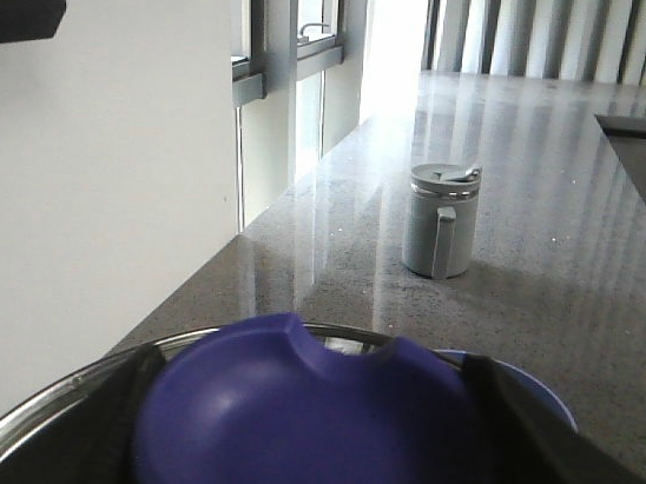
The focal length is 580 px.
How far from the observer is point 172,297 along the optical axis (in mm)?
640

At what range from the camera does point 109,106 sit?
1.583 feet

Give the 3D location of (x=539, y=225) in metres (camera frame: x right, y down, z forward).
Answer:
(0.316, -0.024, 0.858)

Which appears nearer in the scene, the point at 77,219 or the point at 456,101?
the point at 77,219

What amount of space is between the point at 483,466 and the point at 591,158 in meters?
1.22

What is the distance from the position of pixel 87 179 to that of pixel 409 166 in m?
0.72

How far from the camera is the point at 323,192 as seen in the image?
0.96 m

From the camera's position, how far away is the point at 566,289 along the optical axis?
689mm

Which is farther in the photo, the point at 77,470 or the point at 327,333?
the point at 327,333

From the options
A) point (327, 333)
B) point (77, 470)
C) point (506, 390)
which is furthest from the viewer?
point (327, 333)

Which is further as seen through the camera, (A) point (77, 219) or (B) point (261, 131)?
(B) point (261, 131)

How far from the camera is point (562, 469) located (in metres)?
0.07

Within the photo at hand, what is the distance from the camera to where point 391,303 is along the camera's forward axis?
0.65m

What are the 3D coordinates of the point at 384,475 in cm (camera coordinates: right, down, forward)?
(0.9, 3.4, 8.7)

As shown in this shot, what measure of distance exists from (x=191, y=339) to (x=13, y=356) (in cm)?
22.8

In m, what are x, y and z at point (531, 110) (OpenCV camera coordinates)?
(0.566, -0.360, 1.587)

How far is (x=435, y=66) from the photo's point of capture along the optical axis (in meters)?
2.25

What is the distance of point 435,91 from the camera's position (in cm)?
180.5

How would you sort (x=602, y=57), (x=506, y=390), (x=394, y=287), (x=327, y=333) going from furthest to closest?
1. (x=602, y=57)
2. (x=394, y=287)
3. (x=327, y=333)
4. (x=506, y=390)

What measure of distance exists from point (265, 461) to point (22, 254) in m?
0.39

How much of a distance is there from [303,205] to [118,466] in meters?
0.83

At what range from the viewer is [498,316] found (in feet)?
2.07

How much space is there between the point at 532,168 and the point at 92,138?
0.86 meters
